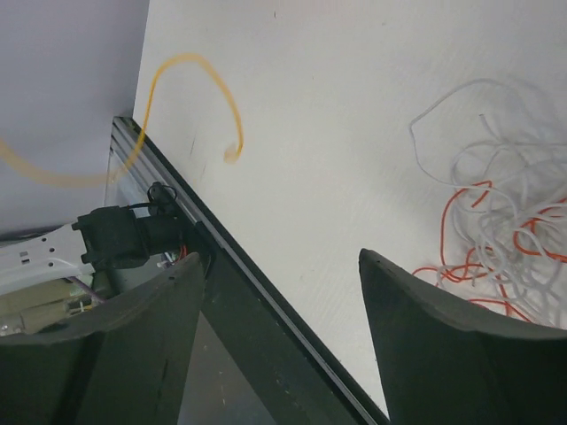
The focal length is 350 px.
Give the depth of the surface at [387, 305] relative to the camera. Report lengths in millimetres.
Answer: 112 millimeters
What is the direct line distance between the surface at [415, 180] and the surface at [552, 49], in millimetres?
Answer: 118 millimeters
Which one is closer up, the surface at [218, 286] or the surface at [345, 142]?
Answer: the surface at [345, 142]
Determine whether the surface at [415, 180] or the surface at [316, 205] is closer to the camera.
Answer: the surface at [415, 180]
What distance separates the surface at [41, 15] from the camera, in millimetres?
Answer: 530 millimeters
